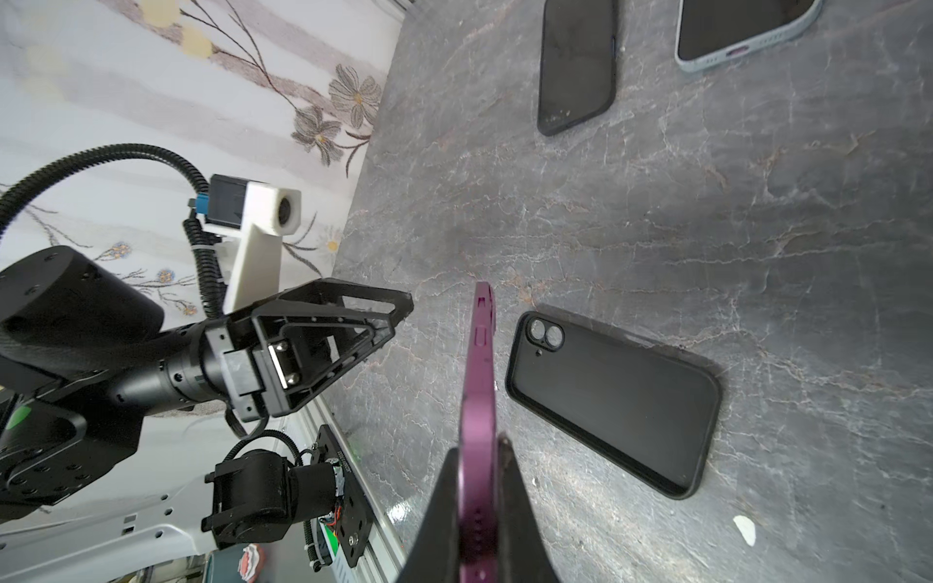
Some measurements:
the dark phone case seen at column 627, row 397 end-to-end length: 15 centimetres
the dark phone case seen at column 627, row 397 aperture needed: 7 centimetres
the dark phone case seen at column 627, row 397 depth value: 23 centimetres
